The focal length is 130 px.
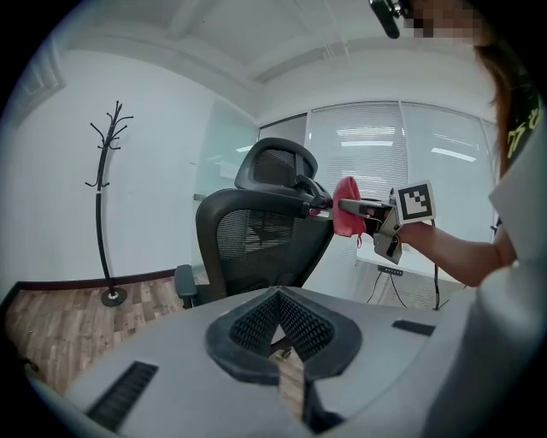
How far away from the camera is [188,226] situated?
139.4 cm

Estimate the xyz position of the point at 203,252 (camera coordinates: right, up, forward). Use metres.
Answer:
(-0.144, -0.065, 0.238)

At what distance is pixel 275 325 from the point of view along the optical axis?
90 mm

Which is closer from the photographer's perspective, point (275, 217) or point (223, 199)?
point (223, 199)

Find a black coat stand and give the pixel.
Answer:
(99, 208)

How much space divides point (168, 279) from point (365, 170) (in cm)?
251.3

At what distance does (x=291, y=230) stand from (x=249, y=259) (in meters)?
0.14

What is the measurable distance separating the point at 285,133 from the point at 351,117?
946mm

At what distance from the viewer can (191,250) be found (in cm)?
144.9

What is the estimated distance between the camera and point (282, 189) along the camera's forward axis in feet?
1.09

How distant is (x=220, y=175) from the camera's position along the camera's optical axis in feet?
5.32

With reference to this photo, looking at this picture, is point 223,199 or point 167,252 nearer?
point 223,199

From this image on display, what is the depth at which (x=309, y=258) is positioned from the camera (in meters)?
0.53

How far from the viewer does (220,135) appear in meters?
1.50

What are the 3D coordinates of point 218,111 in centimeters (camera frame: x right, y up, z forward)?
(-78.5, 150.7, 138.2)

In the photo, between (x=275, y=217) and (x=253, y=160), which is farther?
(x=253, y=160)

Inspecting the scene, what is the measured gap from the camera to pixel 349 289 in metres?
1.16

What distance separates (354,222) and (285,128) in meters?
2.01
